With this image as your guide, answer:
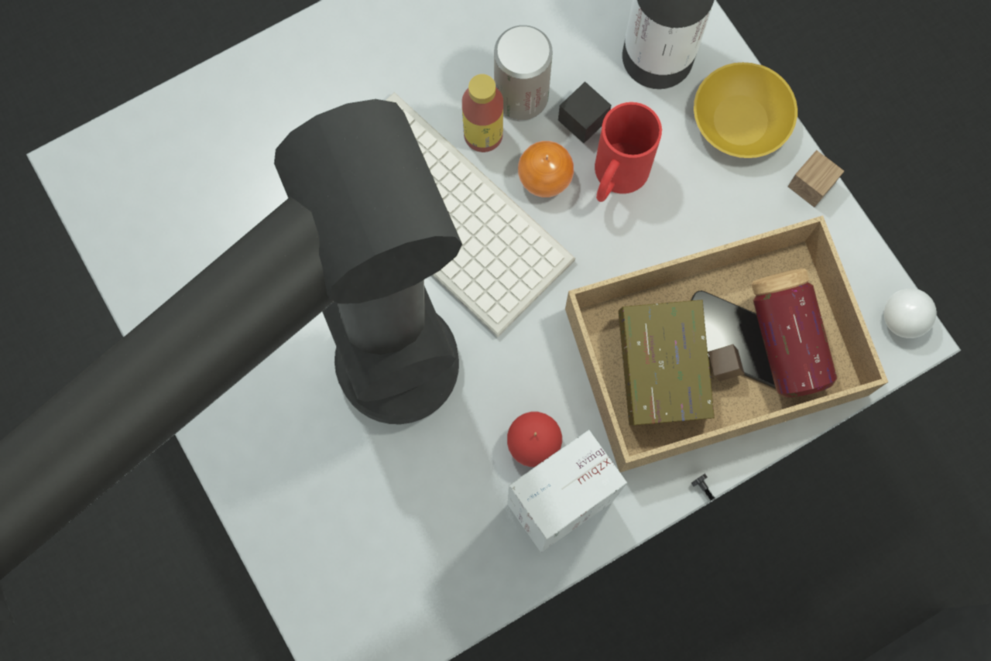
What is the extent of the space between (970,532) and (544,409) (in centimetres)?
94.0

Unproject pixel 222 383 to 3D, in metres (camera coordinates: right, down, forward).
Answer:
(-0.204, 0.040, 0.943)

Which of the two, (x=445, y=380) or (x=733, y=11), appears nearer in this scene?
(x=445, y=380)

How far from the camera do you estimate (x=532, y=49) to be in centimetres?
141.4

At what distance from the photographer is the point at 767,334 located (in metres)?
1.381

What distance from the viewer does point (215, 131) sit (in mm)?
1521

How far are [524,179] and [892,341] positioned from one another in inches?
18.26

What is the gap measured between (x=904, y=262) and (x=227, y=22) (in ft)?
4.100

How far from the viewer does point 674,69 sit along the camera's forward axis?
58.47 inches

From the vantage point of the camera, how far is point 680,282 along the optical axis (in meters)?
1.470

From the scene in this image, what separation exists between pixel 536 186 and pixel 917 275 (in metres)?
0.942

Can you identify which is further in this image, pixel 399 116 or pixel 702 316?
pixel 702 316

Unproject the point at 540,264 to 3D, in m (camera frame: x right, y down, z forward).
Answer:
(0.052, -0.077, 1.461)

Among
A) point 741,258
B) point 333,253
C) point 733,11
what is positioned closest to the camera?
point 333,253

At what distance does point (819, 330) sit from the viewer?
1370mm

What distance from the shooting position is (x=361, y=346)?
1213mm

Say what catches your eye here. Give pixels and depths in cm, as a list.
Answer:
- jar (793, 333): 136.2 cm
- cube (725, 362): 140.2 cm

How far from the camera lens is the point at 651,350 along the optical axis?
4.537 ft
